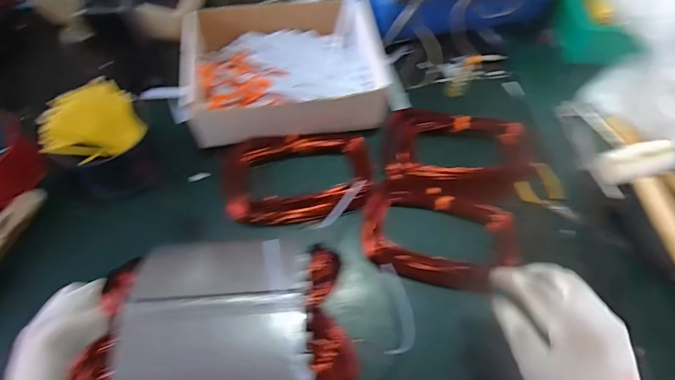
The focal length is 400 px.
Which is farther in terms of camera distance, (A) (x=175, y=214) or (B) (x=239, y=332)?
(A) (x=175, y=214)

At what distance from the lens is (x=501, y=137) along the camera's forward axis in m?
0.52

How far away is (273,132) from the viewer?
531mm

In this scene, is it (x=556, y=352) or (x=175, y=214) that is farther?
(x=175, y=214)

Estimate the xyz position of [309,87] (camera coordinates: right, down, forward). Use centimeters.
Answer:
(-3.9, -14.3, 55.0)

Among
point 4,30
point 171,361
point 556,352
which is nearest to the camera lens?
point 171,361

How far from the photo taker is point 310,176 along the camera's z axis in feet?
1.73

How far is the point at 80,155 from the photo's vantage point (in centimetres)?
46.4

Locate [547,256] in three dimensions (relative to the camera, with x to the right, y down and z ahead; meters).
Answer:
(0.260, 0.081, 0.488)

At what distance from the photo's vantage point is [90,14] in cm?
46.2

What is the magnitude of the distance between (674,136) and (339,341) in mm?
527

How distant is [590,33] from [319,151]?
0.44 meters

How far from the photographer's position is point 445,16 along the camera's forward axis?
56.1cm

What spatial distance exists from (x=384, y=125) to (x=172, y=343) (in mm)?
388

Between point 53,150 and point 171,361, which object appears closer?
point 171,361

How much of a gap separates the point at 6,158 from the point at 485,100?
0.62 meters

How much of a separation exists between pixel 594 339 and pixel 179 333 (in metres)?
0.28

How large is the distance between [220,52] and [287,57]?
0.359ft

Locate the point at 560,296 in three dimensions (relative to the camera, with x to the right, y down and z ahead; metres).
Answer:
(0.175, 0.083, 0.310)

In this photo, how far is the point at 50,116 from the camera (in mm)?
441

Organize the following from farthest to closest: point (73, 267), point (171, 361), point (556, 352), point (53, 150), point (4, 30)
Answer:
point (4, 30) > point (73, 267) > point (53, 150) > point (556, 352) > point (171, 361)

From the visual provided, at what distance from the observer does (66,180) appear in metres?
0.45

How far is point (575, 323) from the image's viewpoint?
0.971ft
